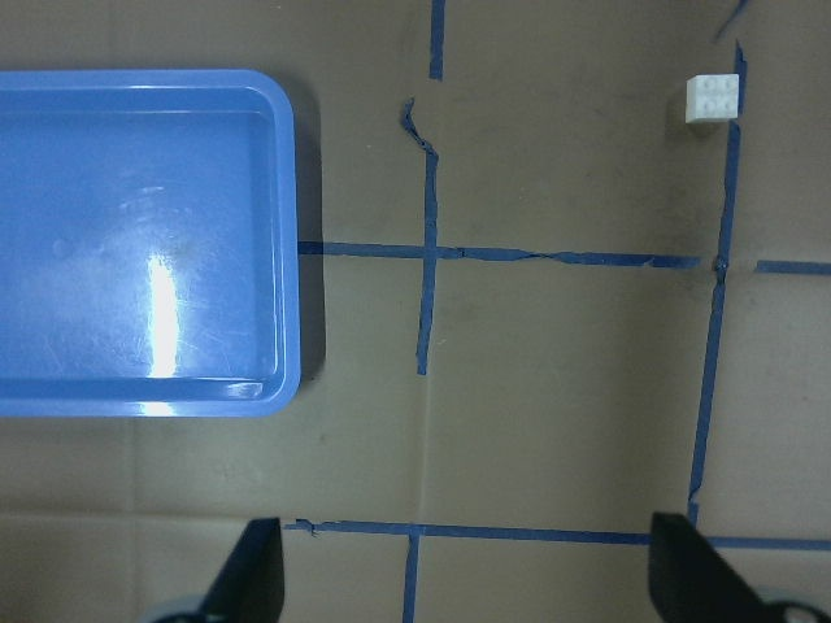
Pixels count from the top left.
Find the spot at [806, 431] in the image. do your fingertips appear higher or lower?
lower
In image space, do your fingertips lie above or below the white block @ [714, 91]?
below
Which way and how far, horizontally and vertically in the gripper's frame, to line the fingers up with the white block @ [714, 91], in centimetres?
right 20.8 centimetres, then up 19.3 centimetres
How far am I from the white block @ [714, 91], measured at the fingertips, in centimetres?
42.5 centimetres
